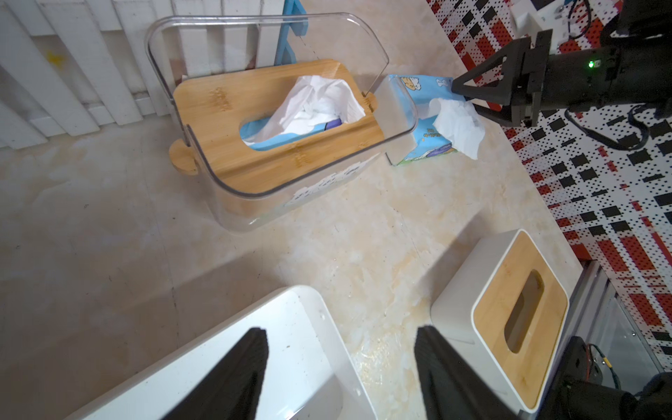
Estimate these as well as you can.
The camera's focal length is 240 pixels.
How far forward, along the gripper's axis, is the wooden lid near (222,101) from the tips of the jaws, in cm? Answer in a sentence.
The forward offset of the wooden lid near (222,101) from the gripper's fingertips along the approach axis is 13.7 centimeters.
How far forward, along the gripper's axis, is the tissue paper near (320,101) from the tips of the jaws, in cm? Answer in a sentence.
The forward offset of the tissue paper near (320,101) from the gripper's fingertips along the approach axis is 15.0 centimeters.
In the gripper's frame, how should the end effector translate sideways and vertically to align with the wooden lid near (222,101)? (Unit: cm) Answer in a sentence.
To line the gripper up with the wooden lid near (222,101) in its own frame, it should move 9.1 centimeters to the left and 7.4 centimeters up.
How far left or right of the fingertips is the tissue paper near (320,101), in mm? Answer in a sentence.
I need to move sideways to line up with the tissue paper near (320,101), and the move is 16 millimeters to the left.
